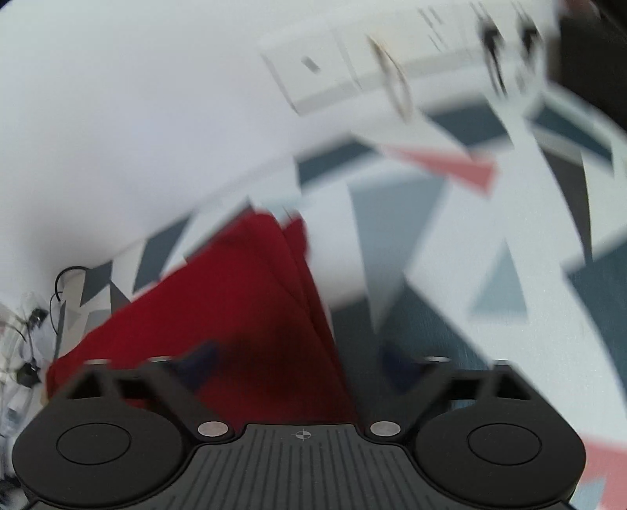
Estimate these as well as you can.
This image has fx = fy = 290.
### Which sits in front relative to the camera, the plain white wall at [137, 117] or the tablecloth at [490, 298]?
The tablecloth

### How far does the plain white wall at [137, 117] sit from the tablecloth at [490, 298] (cm)? No need to be exact.
43 cm

### Can you measure point [366, 356] to point [113, 236] (cm)? No need to be exact.
46 cm

### Does point [332, 169] or point [62, 298] sit farther from the camera?
Point [62, 298]

### Of the two, point [366, 356] and point [96, 261], which one is farther back?
Point [96, 261]

### In this picture, how far from the camera is point [198, 133] (cm)? No need to be exact.
35 cm

### whats closer to the camera point [113, 236] or point [202, 85]
Point [202, 85]

### Kindly provide the distance between point [198, 133] and point [202, 85]. (in cm) No need to be exact.
7 cm

